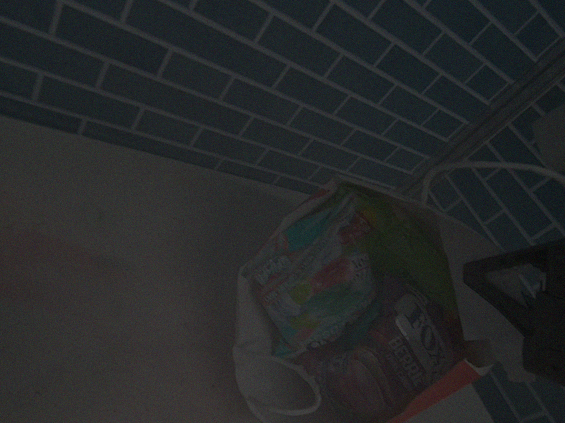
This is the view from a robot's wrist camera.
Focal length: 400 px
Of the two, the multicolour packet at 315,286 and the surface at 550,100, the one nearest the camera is the multicolour packet at 315,286.
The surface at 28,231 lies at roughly 34.5cm from the camera.
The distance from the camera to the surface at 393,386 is 33.2cm.
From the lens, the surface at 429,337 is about 32.9cm away.
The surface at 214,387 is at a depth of 37.7cm.
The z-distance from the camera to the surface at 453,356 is 32.3cm.
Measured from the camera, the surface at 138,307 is 37.3cm away.
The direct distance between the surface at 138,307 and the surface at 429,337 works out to 25.6cm.
